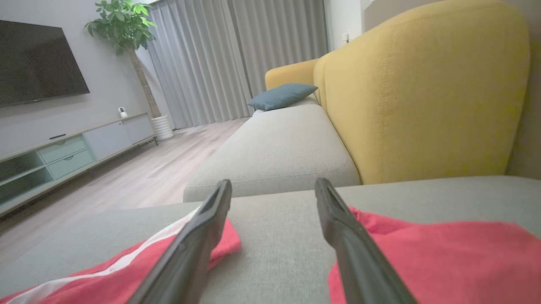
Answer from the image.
Input: the depth at the spot at pixel (152, 202)? Tell me briefly.
Output: About 1.38 m.
Input: Out of the spot at pixel (364, 101) and the spot at pixel (93, 23), which is closer in? Tell me briefly.
Output: The spot at pixel (364, 101), it seems.
Input: I want to know how far the spot at pixel (83, 50) is from the camera. Tell me briefly.
Output: Approximately 2.43 m.
Input: does the spot at pixel (474, 222) sit closer to the lens than the spot at pixel (93, 70) does
Output: yes
Input: the depth at the spot at pixel (71, 32)? Tell me briefly.
Output: About 2.31 m from the camera.
